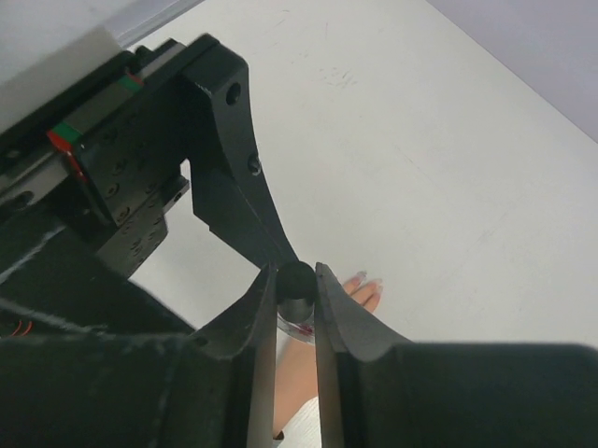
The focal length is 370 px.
I'd like to know which is nearer the camera: the point at (510, 338) or the point at (20, 202).
=> The point at (20, 202).
Of the point at (254, 228) and the point at (1, 237), which has the smaller depth?
=> The point at (1, 237).
The point at (176, 96) — depth? In m, please.
=> 0.119m.
